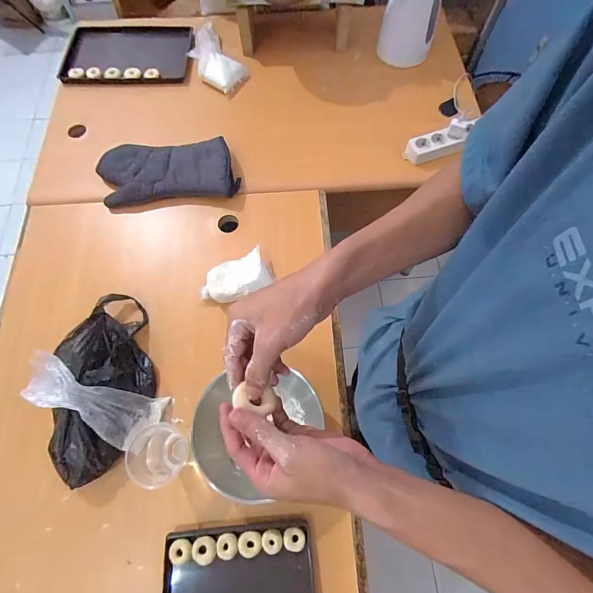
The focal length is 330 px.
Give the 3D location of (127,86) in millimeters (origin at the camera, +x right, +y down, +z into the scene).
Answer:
(-475, -591, 937)

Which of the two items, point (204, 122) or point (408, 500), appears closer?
point (408, 500)

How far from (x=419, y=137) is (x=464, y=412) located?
74.6 centimetres

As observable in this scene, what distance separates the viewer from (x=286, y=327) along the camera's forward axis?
0.952 feet

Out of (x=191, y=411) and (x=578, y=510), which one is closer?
(x=578, y=510)

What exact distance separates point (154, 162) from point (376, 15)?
0.945 m

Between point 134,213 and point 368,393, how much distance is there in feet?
2.223

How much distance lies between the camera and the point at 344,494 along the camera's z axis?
0.906ft

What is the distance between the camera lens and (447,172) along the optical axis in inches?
13.73

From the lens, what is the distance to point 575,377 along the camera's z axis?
0.648 ft

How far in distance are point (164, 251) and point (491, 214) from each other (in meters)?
0.722

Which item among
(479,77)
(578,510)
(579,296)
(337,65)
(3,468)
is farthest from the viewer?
(479,77)

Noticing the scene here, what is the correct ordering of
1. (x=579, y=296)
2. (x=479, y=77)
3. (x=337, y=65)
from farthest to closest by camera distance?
(x=479, y=77) > (x=337, y=65) > (x=579, y=296)

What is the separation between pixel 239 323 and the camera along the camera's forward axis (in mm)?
315

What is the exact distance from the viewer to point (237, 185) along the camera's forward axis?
80.5cm

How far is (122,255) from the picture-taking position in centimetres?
81.8

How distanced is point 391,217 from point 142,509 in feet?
2.222

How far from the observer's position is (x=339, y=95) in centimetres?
114.4

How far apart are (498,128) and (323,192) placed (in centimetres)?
53.6

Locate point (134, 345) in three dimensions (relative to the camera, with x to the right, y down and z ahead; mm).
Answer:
(-330, 101, 681)

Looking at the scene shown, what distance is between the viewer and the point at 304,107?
0.861 m

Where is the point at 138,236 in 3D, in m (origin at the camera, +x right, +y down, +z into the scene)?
(-0.385, -0.146, 0.813)
